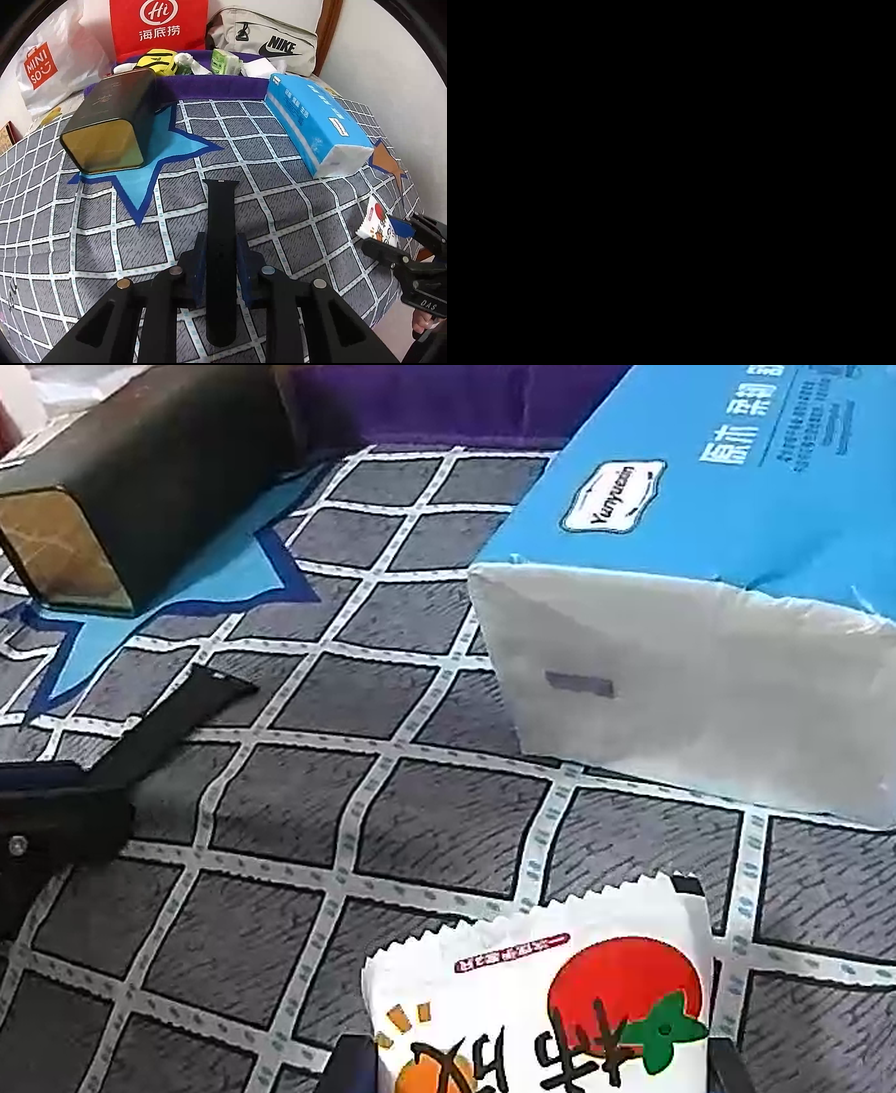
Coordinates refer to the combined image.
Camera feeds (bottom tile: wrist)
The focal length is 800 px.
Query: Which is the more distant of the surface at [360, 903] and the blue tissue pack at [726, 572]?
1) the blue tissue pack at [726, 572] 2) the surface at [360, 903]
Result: 2)
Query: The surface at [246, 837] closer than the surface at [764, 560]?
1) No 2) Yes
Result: 1)
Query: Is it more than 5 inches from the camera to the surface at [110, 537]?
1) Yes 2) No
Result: 1)
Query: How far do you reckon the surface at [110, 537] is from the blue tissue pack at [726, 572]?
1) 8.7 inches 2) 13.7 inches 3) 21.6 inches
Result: 1)
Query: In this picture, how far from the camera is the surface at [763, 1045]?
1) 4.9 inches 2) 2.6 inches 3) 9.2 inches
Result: 1)
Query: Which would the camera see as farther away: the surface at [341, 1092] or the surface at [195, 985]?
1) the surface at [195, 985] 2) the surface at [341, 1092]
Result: 1)
